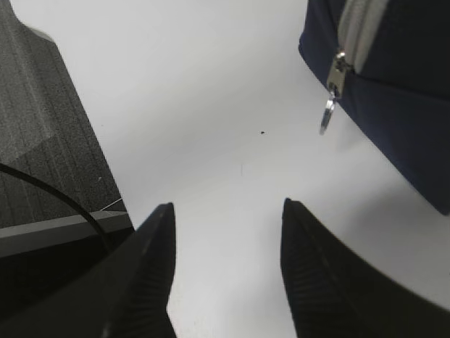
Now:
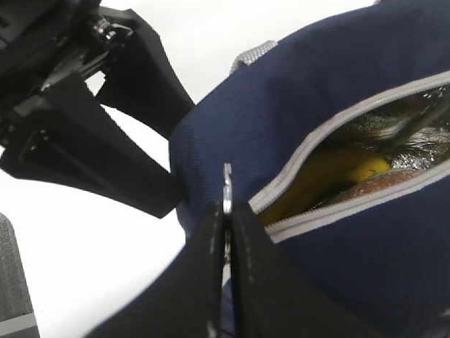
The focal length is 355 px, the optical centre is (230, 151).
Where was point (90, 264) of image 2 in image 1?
[154, 77]
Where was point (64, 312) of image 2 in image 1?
[130, 130]
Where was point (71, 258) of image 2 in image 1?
[131, 73]
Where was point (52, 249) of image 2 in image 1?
[107, 65]
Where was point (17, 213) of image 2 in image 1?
[60, 32]
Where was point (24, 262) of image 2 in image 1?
[75, 82]
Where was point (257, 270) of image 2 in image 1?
on the gripper
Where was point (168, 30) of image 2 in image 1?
out of view
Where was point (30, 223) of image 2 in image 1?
[77, 41]
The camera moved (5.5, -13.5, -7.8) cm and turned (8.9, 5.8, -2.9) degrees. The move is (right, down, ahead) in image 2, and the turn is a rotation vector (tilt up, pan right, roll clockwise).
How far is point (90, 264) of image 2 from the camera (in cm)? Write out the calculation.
Match in image 1: (154, 77)
Lens distortion: small
With the camera's turn undone = (154, 77) rotated by (-8.9, -5.8, 2.9) degrees = (120, 127)
Parallax in y = 127 - 264 = -137 px
Pixels from centre = 127 - 151 = -24 px
Depth = (focal length * move down - pixels from centre * move ahead) / parallax = (355 * (-13.5) - (-24) * (-7.8)) / (-137) = (-4792.5 - 187.2) / (-137) = -4979.7 / (-137) = 36.3 cm
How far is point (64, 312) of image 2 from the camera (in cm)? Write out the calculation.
Match in image 1: (130, 130)
Lens distortion: small
With the camera's turn undone = (130, 130) rotated by (-8.9, -5.8, 2.9) degrees = (89, 179)
Parallax in y = 179 - 312 = -133 px
Pixels from centre = 179 - 151 = 28 px
Depth = (focal length * move down - pixels from centre * move ahead) / parallax = (355 * (-13.5) - 28 * (-7.8)) / (-133) = (-4792.5 - (-218.4)) / (-133) = -4574.1 / (-133) = 34.4 cm
